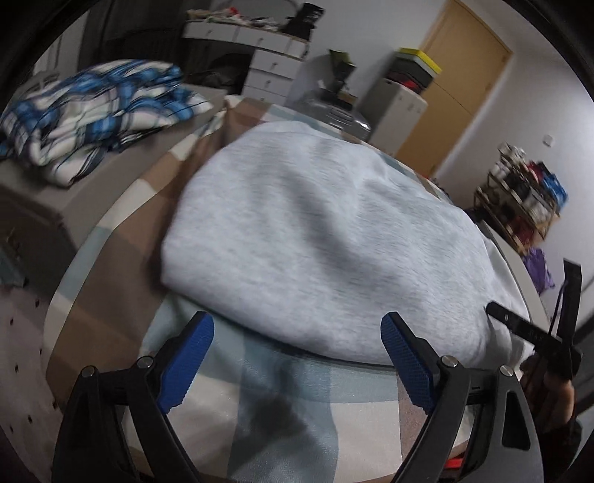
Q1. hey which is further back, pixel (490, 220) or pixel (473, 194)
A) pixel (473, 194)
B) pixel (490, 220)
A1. A

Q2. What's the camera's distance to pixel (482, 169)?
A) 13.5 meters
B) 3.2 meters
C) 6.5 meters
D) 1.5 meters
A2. D

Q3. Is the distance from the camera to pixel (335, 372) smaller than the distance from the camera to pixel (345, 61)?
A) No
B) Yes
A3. B

